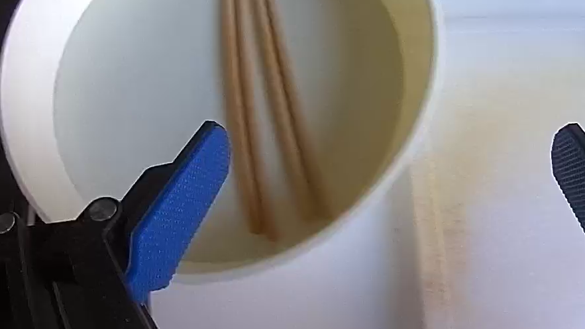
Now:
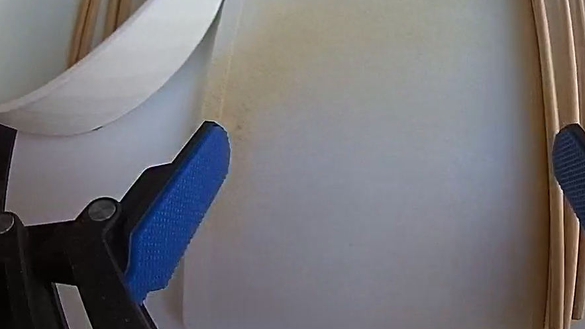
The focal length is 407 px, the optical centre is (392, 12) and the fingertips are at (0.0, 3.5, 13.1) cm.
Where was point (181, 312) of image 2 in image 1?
out of view
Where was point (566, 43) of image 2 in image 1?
out of view
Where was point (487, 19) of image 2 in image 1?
out of view
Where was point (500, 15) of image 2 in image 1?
out of view
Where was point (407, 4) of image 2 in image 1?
[562, 93]
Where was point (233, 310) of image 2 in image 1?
out of view
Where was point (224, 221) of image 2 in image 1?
[461, 303]
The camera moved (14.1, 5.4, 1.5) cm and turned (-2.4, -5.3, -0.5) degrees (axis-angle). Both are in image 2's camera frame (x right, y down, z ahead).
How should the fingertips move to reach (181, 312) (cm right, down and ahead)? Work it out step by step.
Same point in image 1: out of view, so can't triangulate
Estimated depth ≈ 14.7 cm
Right of the camera ≈ -10.9 cm
Down from the camera ≈ 15.6 cm
Offset = (right, down, depth) − fingertips = (-10.9, 15.6, 14.7) − (0.0, 3.5, 13.1) = (-10.9, 12.1, 1.6) cm
Would the fingertips close on that exact spot? no
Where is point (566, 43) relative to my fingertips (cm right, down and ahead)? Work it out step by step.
Same point in image 1: out of view, so can't triangulate
Estimated depth ≈ 23.6 cm
Right of the camera ≈ 10.9 cm
Down from the camera ≈ 1.9 cm
Offset = (right, down, depth) − fingertips = (10.9, 1.9, 23.6) − (0.0, 3.5, 13.1) = (10.9, -1.6, 10.5) cm
Would the fingertips close on that exact spot? no
